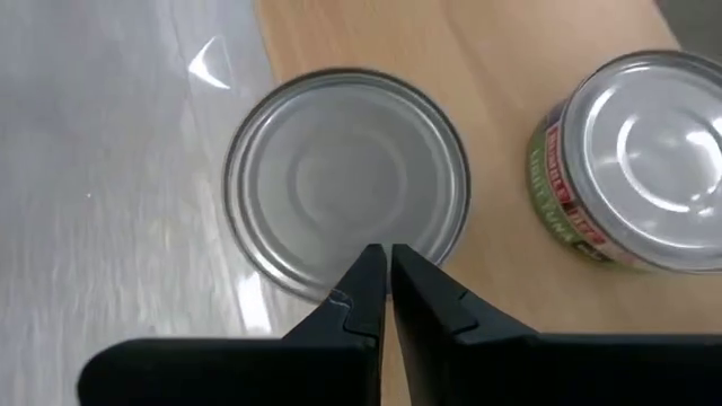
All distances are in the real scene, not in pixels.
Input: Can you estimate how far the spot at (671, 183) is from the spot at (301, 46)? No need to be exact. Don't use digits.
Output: Sixteen centimetres.
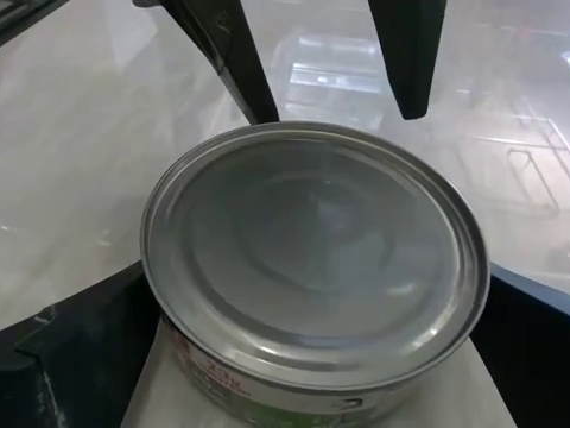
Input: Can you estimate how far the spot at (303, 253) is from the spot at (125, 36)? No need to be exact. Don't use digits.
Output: Twenty-three centimetres.
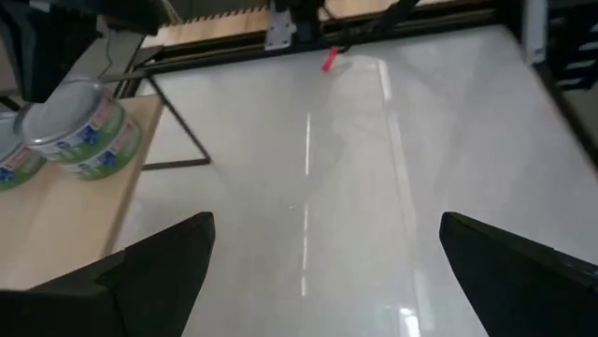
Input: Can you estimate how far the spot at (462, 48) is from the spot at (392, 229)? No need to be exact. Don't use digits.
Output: Thirty-seven centimetres.
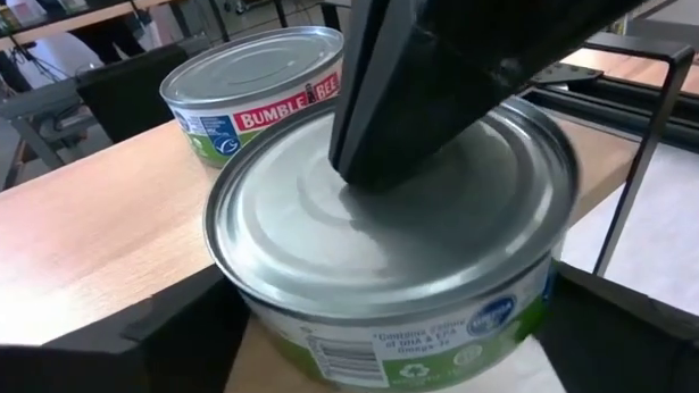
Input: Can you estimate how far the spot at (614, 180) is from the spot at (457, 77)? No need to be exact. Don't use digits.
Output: Nine centimetres.
